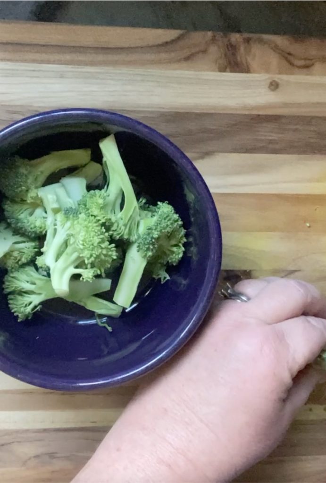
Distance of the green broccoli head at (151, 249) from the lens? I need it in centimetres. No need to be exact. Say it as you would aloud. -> forty-three centimetres
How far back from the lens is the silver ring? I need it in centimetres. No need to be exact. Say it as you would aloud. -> forty-four centimetres
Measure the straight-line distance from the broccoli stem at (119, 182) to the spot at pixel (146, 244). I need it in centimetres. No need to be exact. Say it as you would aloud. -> four centimetres
